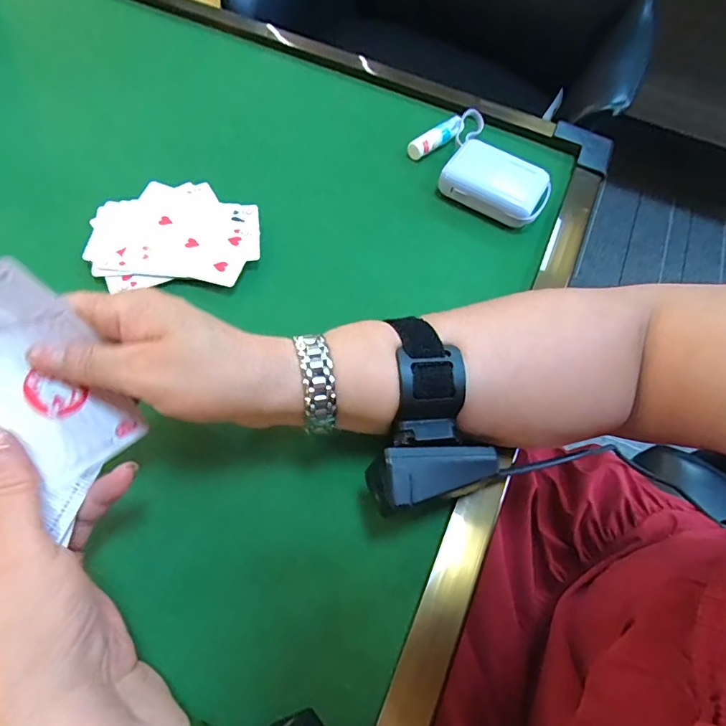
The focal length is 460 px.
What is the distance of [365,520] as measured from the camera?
27.8 centimetres

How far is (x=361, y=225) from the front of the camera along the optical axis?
1.243 feet

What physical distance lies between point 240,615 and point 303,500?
0.224 feet

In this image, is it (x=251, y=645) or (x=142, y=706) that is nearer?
(x=142, y=706)

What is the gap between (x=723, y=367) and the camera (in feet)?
0.72

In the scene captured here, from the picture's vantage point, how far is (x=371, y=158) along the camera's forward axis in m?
0.42

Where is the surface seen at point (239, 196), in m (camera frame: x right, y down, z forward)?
(-0.103, -0.140, 0.390)

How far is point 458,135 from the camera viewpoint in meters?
0.45

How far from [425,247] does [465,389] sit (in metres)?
0.17

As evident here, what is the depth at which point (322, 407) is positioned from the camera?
0.24 m

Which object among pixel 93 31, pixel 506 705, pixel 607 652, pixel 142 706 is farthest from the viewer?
pixel 93 31

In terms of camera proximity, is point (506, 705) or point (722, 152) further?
point (722, 152)

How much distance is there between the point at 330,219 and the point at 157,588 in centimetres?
28.1

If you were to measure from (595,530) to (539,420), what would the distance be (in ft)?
0.70

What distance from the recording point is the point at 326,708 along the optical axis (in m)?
0.23

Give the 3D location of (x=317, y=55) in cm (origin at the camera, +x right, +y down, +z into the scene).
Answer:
(-4.9, -32.9, 49.6)

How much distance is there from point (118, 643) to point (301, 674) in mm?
93

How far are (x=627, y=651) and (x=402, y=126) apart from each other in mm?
452

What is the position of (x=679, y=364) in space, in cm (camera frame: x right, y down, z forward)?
(16.0, 0.1, 23.5)

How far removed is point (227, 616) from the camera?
25.0 centimetres

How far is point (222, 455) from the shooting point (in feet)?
0.94

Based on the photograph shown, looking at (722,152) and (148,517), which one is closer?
(148,517)

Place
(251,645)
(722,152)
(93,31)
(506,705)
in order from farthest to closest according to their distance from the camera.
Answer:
(722,152) > (93,31) > (506,705) > (251,645)
